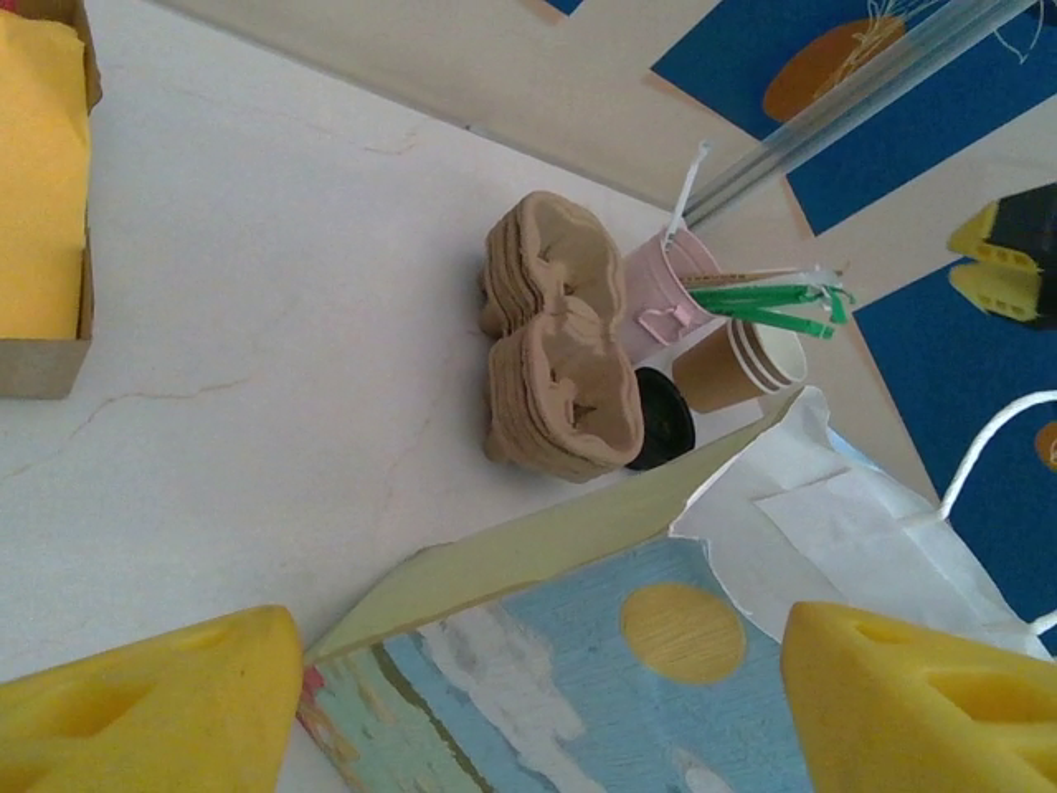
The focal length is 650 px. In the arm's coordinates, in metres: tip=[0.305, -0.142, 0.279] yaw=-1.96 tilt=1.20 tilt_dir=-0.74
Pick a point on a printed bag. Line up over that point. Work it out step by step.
Printed bag: pixel (545, 636)
Spot straight below the gripper: (104, 774)
Error right in the picture ≈ 0.061 m
Error up in the picture ≈ 0.024 m
Picture right, in the arm's axes = (cos(yaw), sin(yaw)) = (cos(-1.96), sin(-1.96)) = (-0.379, -0.925)
Picture up, in the arm's axes = (-sin(yaw), cos(yaw)) = (0.925, -0.379)
Move = error right × picture right + error up × picture up = 0.061 × (-0.379, -0.925) + 0.024 × (0.925, -0.379) = (-0.001, -0.066) m
Target = tip + move = (0.305, -0.142) + (-0.001, -0.066) = (0.304, -0.208) m
Distance to move = √((-0.001)² + (-0.066)²) = 0.066 m
Lined up already (within 0.02 m)? 0.066 ≥ 0.02, so no
